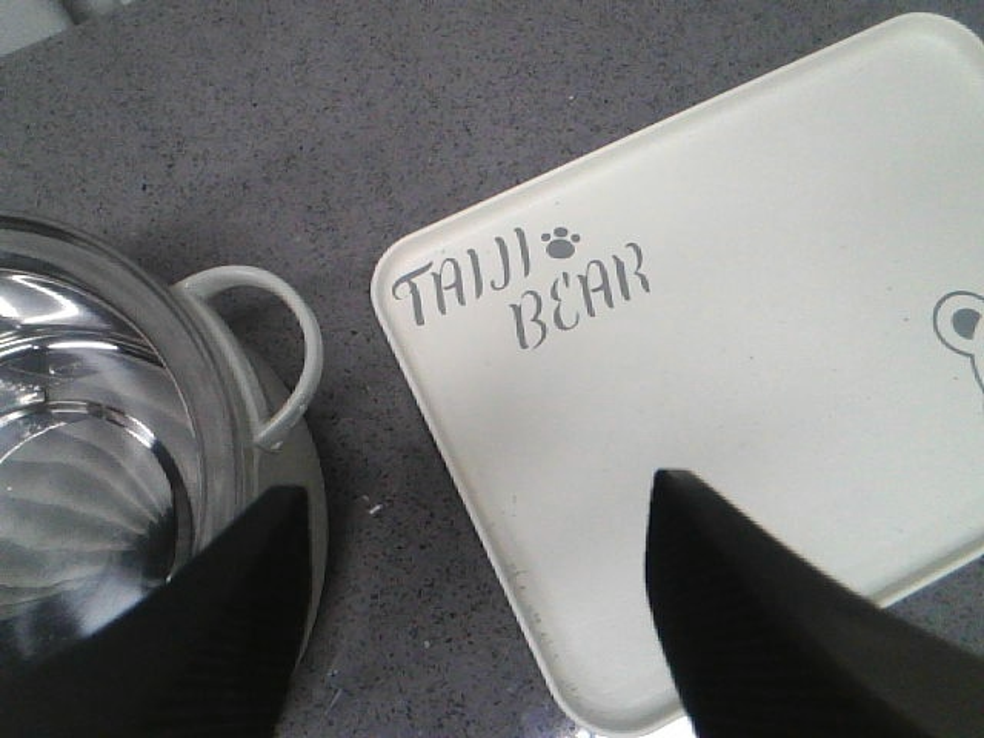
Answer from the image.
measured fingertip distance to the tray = 31.1 centimetres.
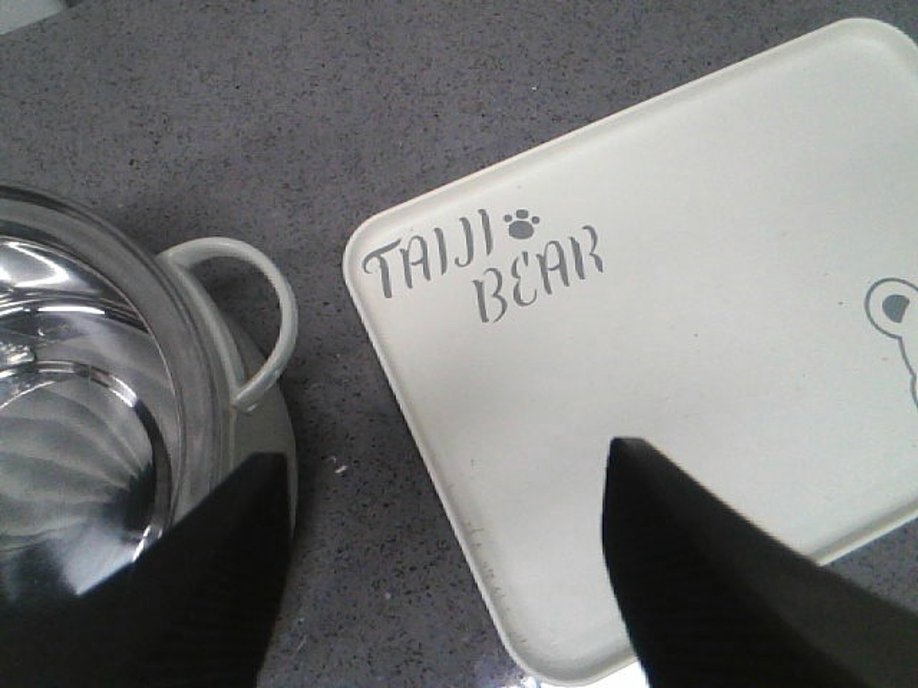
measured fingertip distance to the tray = 31.3 centimetres.
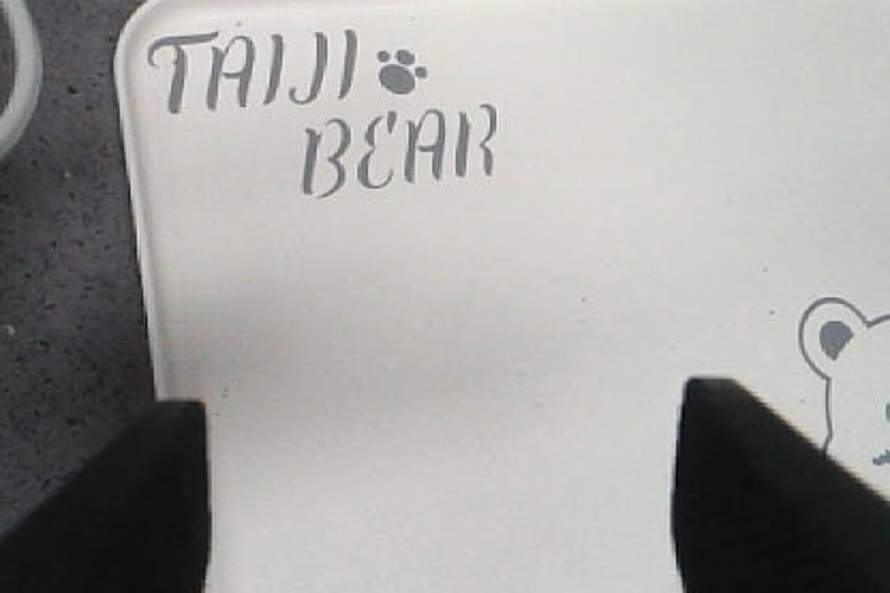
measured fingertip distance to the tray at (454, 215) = 28.2 centimetres.
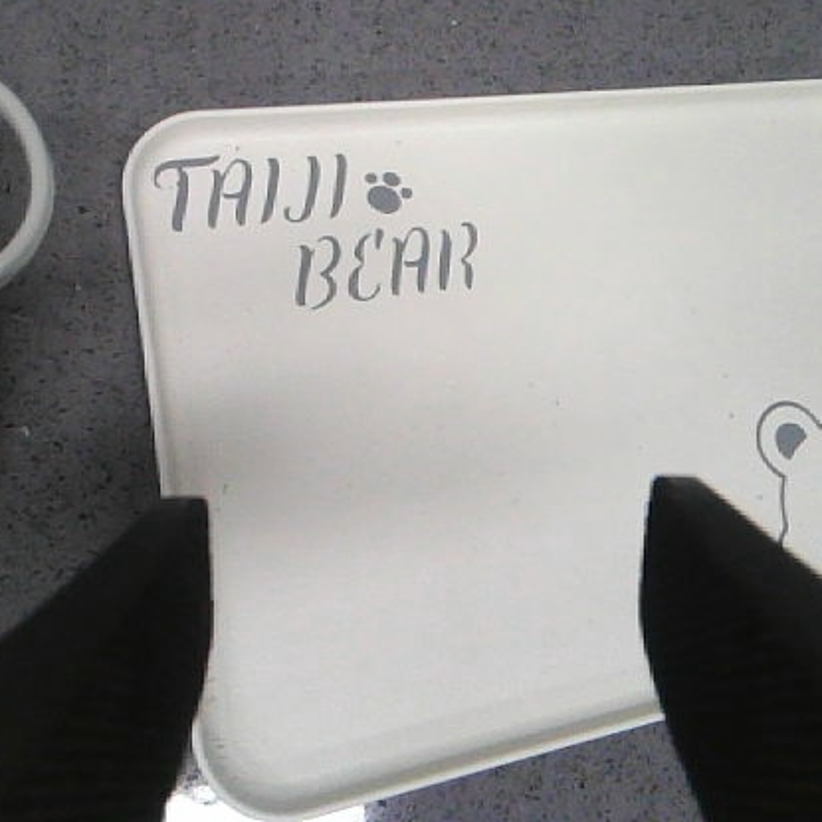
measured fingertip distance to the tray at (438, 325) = 28.3 centimetres.
